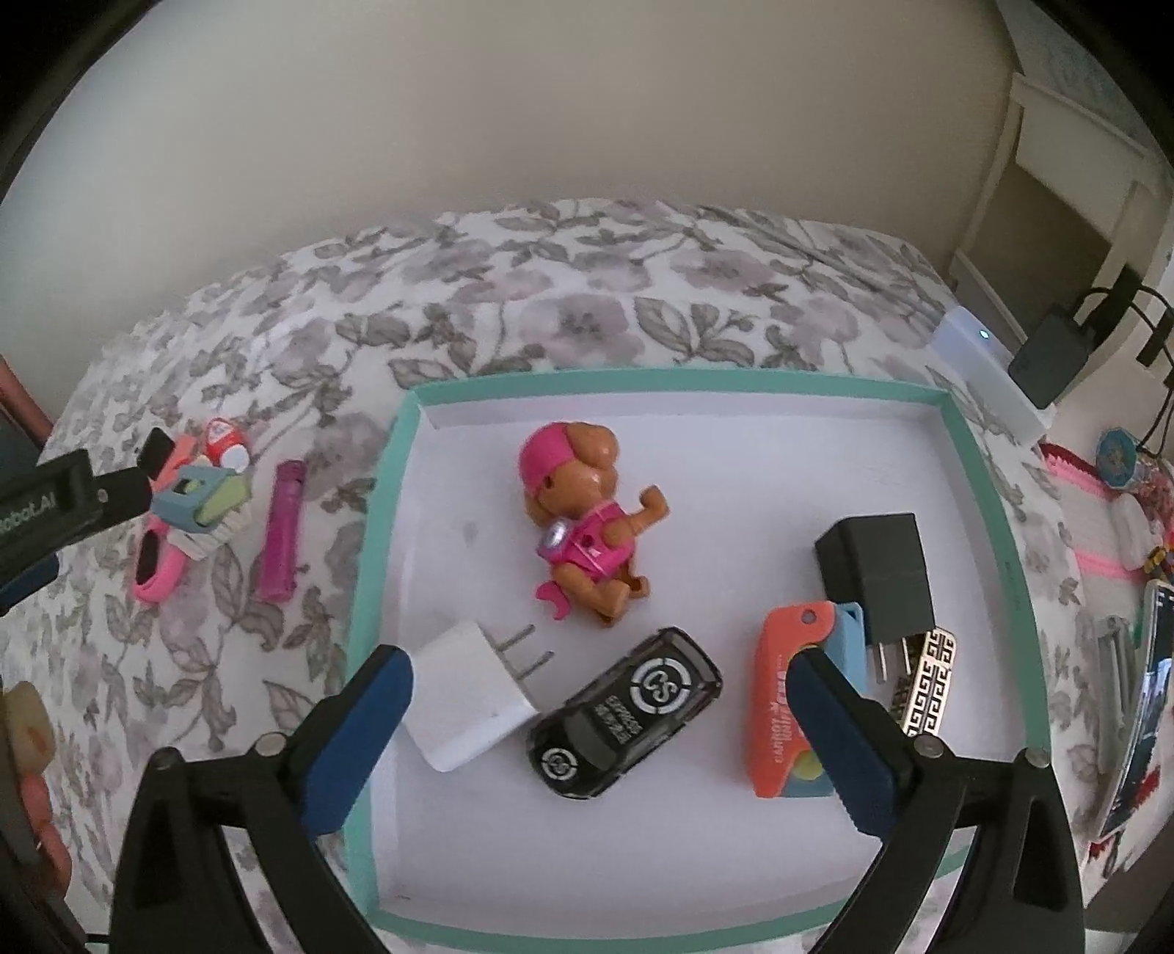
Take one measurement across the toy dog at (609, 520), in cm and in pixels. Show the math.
True span ~ 4.5 cm
Edges: (544, 529), (669, 512)
Apparent span = sqrt((669 - 544)**2 + (529 - 512)**2) = 126 px
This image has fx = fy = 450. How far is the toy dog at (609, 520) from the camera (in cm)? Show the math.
Distance from the camera = focal length * true span / apparent span = 450 * 4.5 / 126 = 16.1 cm
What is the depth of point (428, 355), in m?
0.249
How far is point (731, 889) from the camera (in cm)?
12.2
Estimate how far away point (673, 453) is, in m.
0.208
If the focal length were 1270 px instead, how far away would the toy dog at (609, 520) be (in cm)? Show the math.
Distance from the camera = focal length * true span / apparent span = 1270 * 4.5 / 126 = 45.4 cm
